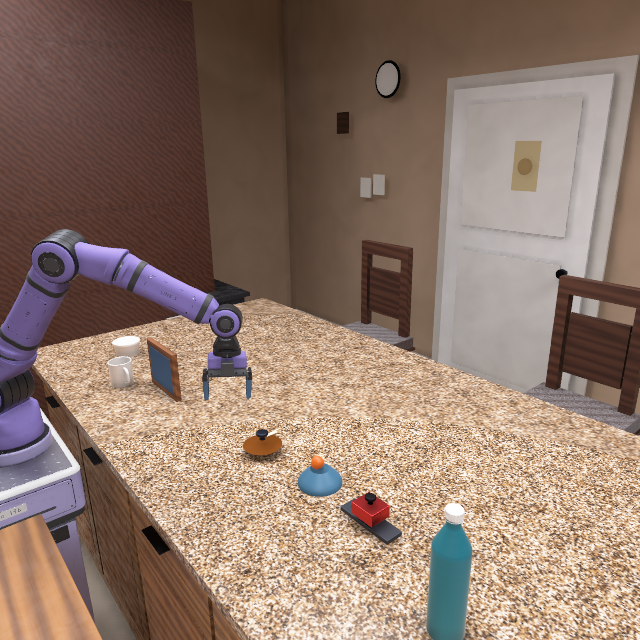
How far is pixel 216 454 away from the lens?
1.551m

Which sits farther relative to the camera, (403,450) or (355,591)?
(403,450)

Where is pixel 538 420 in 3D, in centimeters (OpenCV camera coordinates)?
(70.8, 32.6, 171.3)

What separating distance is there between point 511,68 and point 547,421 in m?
2.516

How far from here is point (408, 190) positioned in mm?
4138

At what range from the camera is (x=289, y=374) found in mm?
2083

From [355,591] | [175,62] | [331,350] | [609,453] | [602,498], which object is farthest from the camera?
[175,62]

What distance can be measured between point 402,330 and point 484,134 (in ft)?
4.747

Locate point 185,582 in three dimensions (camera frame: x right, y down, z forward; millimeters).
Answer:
(-338, 659, 1327)

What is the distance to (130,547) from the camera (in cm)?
171.1

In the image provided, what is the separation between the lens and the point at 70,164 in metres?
2.994

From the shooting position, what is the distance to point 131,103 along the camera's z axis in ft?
10.249

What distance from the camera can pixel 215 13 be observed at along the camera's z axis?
446.5 cm

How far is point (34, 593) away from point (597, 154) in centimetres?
316.8

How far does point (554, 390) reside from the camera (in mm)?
2340

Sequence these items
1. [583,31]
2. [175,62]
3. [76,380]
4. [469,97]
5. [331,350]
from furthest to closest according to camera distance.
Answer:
[469,97] → [175,62] → [583,31] → [331,350] → [76,380]

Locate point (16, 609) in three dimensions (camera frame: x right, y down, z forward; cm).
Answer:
(-58.2, 55.5, 101.3)

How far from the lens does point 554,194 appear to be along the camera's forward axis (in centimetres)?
313.7

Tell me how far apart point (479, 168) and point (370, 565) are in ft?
9.705

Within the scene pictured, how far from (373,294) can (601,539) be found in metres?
2.070

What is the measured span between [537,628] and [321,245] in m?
4.351

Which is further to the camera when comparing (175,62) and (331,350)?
(175,62)
